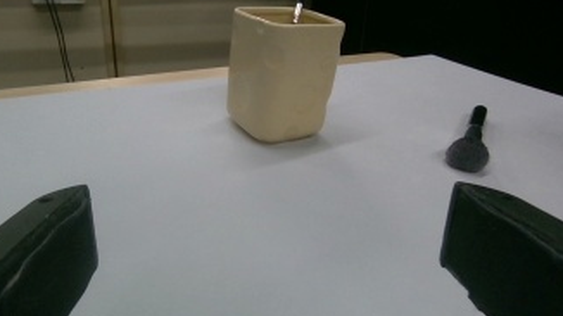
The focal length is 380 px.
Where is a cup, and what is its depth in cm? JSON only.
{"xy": [284, 57], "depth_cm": 30.3}
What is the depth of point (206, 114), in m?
0.401
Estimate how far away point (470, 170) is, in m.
0.337
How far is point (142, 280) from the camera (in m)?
0.207
